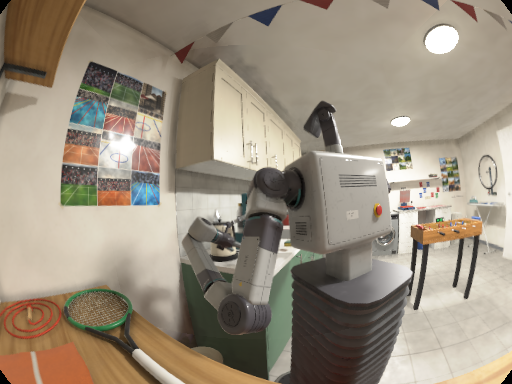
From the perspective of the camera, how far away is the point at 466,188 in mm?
2399

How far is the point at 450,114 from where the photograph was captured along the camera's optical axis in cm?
165.4

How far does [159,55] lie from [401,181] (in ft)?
14.827

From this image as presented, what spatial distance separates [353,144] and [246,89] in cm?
327.9

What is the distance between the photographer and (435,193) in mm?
2894

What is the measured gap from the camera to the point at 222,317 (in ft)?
1.186

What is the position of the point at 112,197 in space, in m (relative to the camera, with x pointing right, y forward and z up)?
(-0.698, 0.728, -0.027)

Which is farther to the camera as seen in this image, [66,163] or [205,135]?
[205,135]

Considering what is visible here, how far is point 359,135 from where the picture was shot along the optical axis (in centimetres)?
313.2

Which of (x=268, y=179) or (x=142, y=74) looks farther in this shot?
(x=142, y=74)

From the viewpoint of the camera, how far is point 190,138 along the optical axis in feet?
3.477

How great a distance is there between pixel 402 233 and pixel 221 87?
389.6 centimetres

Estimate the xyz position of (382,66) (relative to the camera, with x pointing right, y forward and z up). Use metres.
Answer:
(1.174, 1.185, 1.165)

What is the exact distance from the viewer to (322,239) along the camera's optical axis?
0.441 metres

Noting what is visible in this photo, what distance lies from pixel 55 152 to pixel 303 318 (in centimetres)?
118.7

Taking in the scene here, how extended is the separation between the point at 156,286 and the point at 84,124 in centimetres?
94.2

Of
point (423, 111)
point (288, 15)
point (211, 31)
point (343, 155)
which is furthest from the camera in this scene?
point (423, 111)

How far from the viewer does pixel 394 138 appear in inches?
123.78

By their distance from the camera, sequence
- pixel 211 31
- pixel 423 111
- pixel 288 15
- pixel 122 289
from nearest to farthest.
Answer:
1. pixel 122 289
2. pixel 288 15
3. pixel 211 31
4. pixel 423 111

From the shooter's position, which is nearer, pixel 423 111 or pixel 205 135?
pixel 205 135

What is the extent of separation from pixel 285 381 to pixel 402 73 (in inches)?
102.85

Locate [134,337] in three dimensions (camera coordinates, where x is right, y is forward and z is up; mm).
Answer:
(-329, 322, -394)

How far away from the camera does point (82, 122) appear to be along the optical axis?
0.567 m
